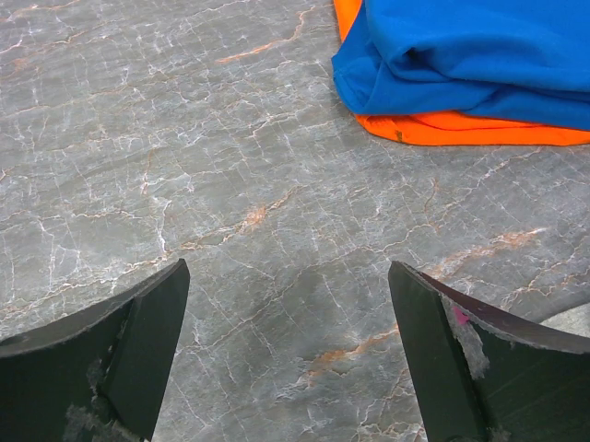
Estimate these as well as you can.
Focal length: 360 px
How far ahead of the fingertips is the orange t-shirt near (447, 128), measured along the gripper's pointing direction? 13.8 cm
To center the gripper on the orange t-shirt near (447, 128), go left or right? Right
